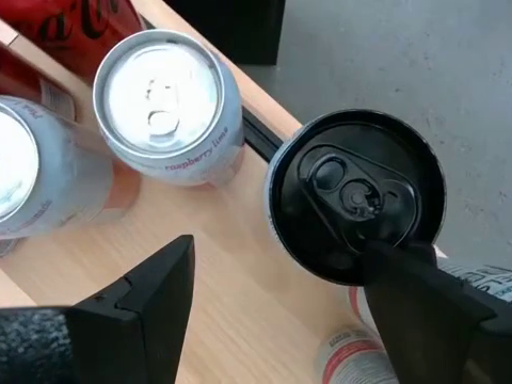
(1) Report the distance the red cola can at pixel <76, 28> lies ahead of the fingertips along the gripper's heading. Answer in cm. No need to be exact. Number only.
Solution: 10
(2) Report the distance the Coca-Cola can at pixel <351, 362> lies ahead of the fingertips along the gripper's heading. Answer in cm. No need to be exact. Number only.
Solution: 6
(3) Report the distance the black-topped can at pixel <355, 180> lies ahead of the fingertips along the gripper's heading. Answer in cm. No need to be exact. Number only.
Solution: 1
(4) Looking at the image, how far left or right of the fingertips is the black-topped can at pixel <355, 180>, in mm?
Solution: right by 22
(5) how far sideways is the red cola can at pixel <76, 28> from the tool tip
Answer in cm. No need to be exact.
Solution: left by 10
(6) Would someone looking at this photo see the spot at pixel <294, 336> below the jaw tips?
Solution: yes
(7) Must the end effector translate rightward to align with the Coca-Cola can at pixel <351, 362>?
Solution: yes
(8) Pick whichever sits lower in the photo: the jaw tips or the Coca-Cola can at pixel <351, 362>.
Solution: the Coca-Cola can at pixel <351, 362>
